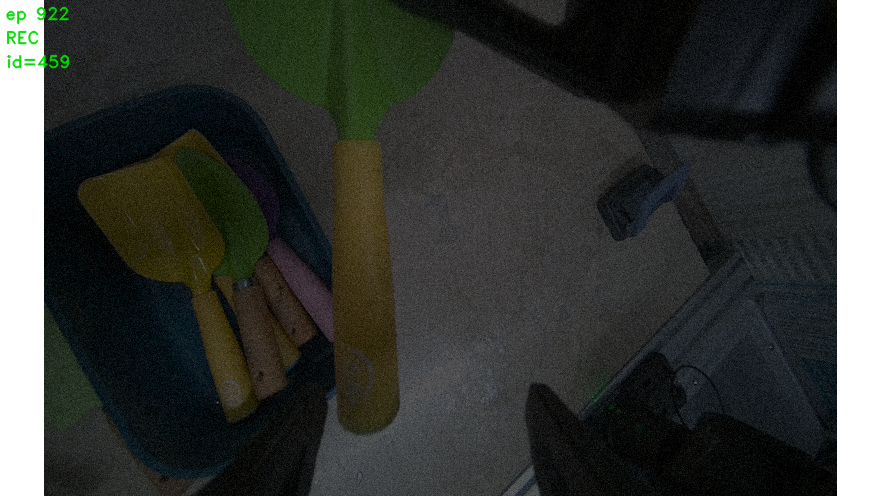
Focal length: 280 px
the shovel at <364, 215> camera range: 97 mm
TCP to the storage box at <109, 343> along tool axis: 79 mm
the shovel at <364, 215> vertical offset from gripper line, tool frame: up by 52 mm
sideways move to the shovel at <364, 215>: left by 22 mm
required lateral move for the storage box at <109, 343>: left
